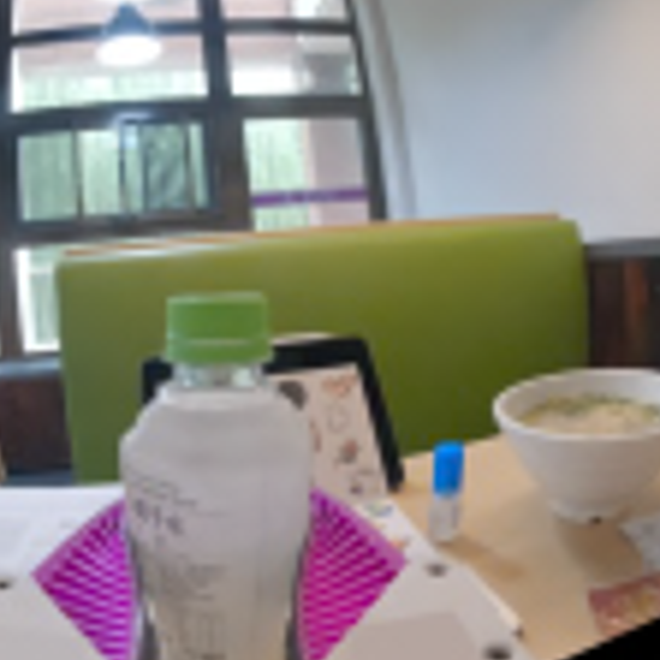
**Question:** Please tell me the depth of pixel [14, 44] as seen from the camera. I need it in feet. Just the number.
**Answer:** 7.5

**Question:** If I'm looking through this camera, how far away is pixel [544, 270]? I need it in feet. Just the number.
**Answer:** 4.0

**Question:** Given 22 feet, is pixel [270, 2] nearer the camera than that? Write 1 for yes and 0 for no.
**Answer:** 1

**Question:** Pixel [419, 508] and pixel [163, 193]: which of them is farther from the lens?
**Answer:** pixel [163, 193]

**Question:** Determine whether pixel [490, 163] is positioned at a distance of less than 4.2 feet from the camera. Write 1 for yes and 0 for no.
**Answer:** 0

